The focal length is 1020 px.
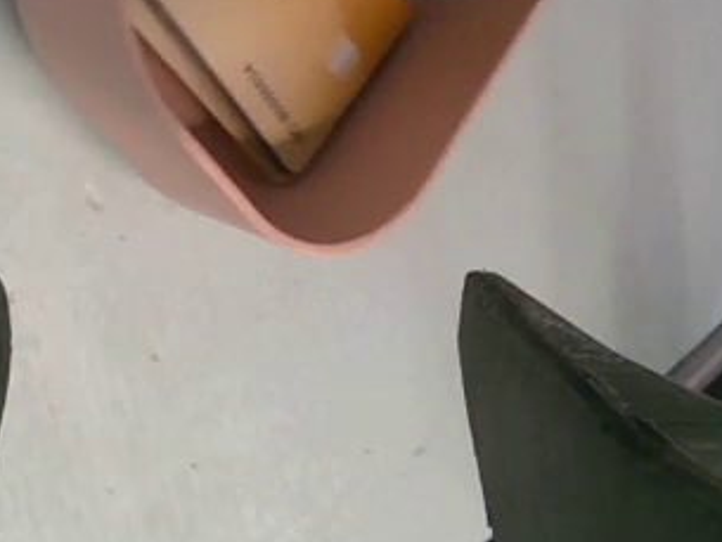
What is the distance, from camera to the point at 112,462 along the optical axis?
0.23 metres

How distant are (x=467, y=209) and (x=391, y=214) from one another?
10.1 centimetres

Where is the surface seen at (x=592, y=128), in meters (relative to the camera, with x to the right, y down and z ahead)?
(0.078, -0.049, 0.357)

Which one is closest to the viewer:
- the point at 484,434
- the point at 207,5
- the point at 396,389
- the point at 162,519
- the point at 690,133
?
the point at 484,434

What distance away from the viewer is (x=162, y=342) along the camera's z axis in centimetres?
23.6

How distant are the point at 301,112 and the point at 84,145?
0.05m

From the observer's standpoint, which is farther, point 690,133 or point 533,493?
point 690,133

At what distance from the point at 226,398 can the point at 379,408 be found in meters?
0.06

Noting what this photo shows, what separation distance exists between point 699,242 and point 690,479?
0.38 metres

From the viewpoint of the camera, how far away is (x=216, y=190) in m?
0.18

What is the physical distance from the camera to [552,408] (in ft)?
0.36

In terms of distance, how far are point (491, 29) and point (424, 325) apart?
0.10m

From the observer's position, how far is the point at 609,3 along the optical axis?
347 mm

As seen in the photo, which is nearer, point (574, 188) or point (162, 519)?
point (162, 519)

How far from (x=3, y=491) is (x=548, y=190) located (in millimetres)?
204

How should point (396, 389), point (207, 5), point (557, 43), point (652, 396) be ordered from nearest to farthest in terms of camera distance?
point (652, 396) → point (207, 5) → point (396, 389) → point (557, 43)

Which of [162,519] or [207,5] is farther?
[162,519]

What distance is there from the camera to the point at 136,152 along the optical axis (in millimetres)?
200

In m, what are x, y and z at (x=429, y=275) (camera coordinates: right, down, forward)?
(0.019, 0.001, 0.307)

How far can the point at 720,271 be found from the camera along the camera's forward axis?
0.46m

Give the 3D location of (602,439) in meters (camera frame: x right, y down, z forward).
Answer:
(0.021, 0.015, 0.095)

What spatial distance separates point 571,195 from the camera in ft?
1.17

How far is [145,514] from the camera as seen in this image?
9.64 inches
